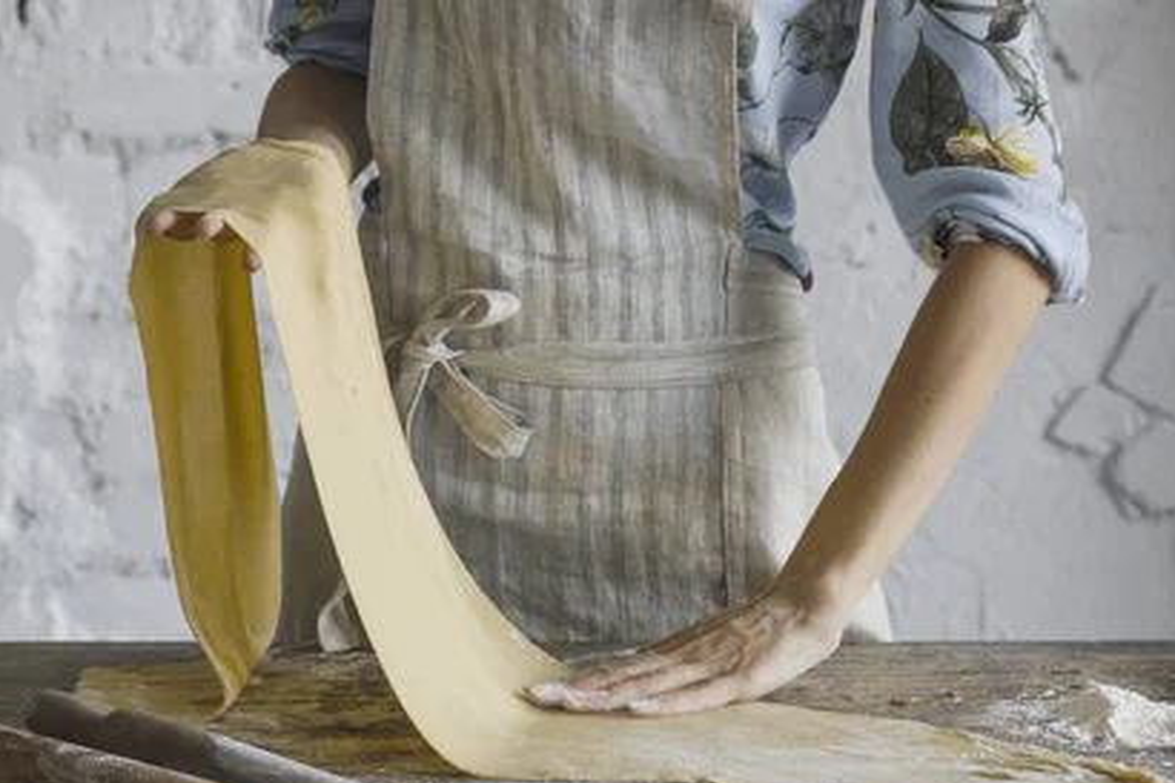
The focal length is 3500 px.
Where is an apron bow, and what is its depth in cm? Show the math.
Location: (451, 374)
Edges: (437, 302), (488, 454)
Size in pixels = sqrt((488 - 437)**2 + (454 - 302)**2) = 160 px
True size ~ 11.5 cm
Depth = focal length * true size / size in pixels = 3500 * 11.5 / 160 = 251.6 cm
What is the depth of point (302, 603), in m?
2.580
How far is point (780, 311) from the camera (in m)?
2.520
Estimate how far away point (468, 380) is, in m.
2.539
